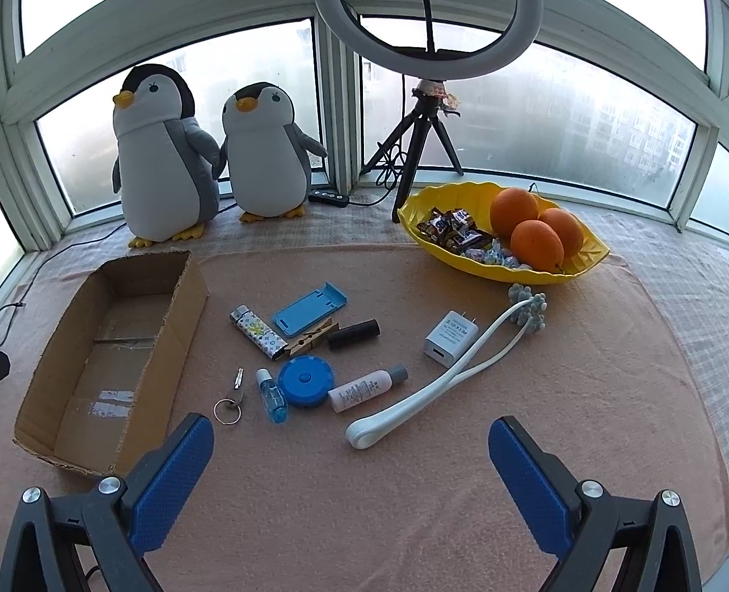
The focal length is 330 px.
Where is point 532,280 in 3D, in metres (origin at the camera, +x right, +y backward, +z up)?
(0.189, -0.335, 0.020)

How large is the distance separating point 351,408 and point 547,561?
0.22 m

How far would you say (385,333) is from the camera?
329mm

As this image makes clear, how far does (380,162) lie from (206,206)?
30.6 centimetres

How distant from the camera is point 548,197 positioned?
565 mm

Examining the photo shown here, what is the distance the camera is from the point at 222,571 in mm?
163

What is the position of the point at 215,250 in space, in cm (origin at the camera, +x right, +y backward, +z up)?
(-21.6, -44.1, 7.0)

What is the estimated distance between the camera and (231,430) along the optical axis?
0.825ft

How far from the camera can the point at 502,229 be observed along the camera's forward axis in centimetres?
42.5

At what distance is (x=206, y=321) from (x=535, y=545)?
39.4 centimetres

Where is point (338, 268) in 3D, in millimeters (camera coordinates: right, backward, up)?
(-32, -402, 34)

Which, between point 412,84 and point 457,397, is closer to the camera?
point 457,397

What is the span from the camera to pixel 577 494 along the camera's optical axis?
6.0cm

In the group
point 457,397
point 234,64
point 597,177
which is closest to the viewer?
point 457,397

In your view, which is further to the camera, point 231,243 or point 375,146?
point 375,146

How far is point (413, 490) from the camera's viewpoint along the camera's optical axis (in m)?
0.22

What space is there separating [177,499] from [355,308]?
29.1 centimetres

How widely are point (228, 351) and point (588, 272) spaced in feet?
1.61

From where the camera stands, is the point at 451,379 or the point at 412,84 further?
the point at 412,84

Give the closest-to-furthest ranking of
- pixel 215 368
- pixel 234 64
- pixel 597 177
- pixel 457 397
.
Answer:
pixel 457 397
pixel 215 368
pixel 234 64
pixel 597 177

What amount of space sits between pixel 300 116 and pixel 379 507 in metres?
0.55

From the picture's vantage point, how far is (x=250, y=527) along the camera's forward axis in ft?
0.63

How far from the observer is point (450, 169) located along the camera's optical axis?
56.9cm
